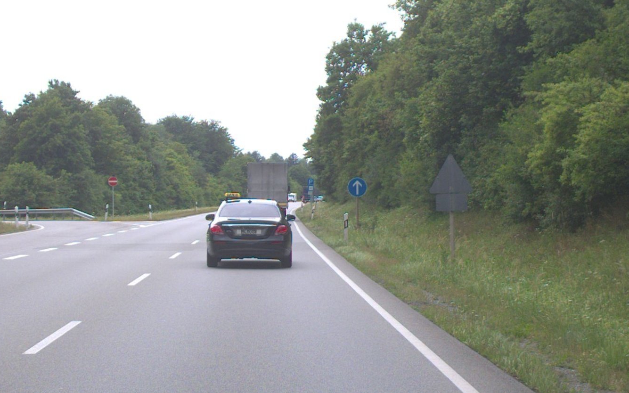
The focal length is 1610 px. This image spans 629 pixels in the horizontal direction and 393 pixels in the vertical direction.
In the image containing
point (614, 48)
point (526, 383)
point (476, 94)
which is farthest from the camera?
point (476, 94)

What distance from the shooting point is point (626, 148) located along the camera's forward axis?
29449 mm

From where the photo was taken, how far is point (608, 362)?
15.0 meters

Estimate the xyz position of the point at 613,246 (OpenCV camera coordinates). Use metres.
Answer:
(5.46, 0.90, 29.64)

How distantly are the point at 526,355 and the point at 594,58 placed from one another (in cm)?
2157

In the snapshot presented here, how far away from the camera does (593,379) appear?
46.4 ft

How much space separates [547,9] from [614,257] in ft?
55.9

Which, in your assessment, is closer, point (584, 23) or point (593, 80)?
point (593, 80)

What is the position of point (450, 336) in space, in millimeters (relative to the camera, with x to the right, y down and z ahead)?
(1508, 1543, 17961)

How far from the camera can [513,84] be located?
46280 millimetres

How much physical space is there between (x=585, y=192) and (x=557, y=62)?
10672 mm

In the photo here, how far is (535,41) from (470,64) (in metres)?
2.95

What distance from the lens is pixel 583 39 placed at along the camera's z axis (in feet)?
131

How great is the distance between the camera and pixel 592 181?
3062 centimetres

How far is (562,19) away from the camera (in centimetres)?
4191

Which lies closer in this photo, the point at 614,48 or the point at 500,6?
the point at 614,48

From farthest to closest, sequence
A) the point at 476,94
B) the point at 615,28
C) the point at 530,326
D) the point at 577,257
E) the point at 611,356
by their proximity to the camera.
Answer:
the point at 476,94 → the point at 615,28 → the point at 577,257 → the point at 530,326 → the point at 611,356

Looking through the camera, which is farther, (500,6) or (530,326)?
(500,6)

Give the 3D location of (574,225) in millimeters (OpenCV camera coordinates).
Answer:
(5714, 627, 35706)

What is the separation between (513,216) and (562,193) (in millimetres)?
11238

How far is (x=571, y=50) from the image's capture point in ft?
132

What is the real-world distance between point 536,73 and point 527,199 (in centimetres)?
661

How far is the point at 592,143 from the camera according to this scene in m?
31.0
